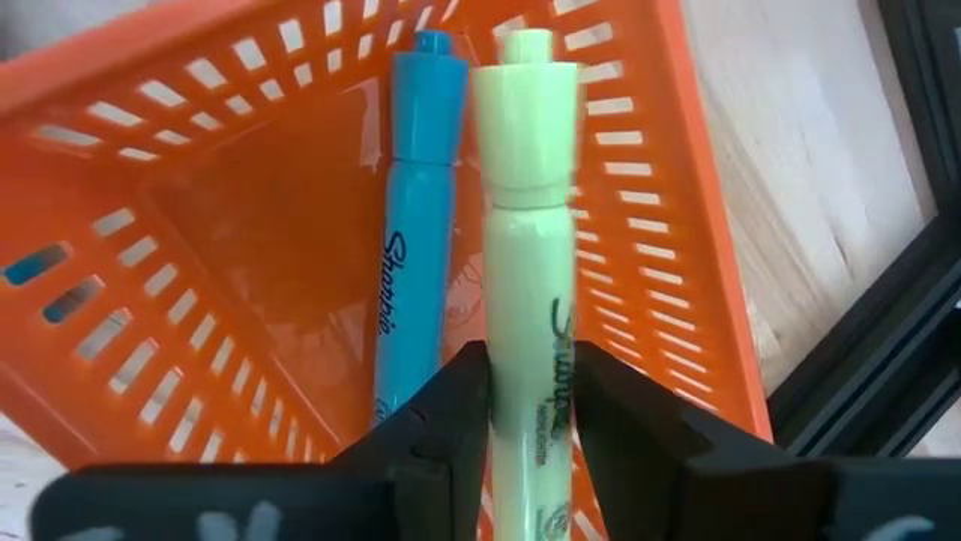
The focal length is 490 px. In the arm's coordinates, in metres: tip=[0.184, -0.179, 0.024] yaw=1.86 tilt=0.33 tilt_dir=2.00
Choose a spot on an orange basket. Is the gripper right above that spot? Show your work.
Orange basket: at (210, 196)
Spot straight below the gripper: (528, 356)
Error right in the image ≈ -0.065 m
Error up in the image ≈ 0.033 m
Image right, in the arm's axes = (cos(yaw), sin(yaw)) = (cos(1.86), sin(1.86)) = (-0.285, 0.958)
Image up, in the arm's axes = (-sin(yaw), cos(yaw)) = (-0.958, -0.285)
Move = error right * image right + error up * image up = -0.065 * (-0.285, 0.958) + 0.033 * (-0.958, -0.285) = (-0.013, -0.072) m
Target = tip + move = (0.184, -0.179) + (-0.013, -0.072) = (0.171, -0.251) m
Distance to move = sqrt((-0.013)^2 + (-0.072)^2) = 0.073 m
Lined up (within 0.02 m)? 0.073 >= 0.02, so no
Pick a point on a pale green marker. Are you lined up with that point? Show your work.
Pale green marker: at (529, 257)
Spot straight below the gripper: (528, 356)
Error right in the image ≈ -0.007 m
Error up in the image ≈ 0.027 m
Image right, in the arm's axes = (cos(yaw), sin(yaw)) = (cos(1.86), sin(1.86)) = (-0.285, 0.958)
Image up, in the arm's axes = (-sin(yaw), cos(yaw)) = (-0.958, -0.285)
Move = error right * image right + error up * image up = -0.007 * (-0.285, 0.958) + 0.027 * (-0.958, -0.285) = (-0.024, -0.014) m
Target = tip + move = (0.184, -0.179) + (-0.024, -0.014) = (0.160, -0.193) m
Distance to move = sqrt((-0.024)^2 + (-0.014)^2) = 0.028 m
Lined up (within 0.02 m)? 0.028 >= 0.02, so no
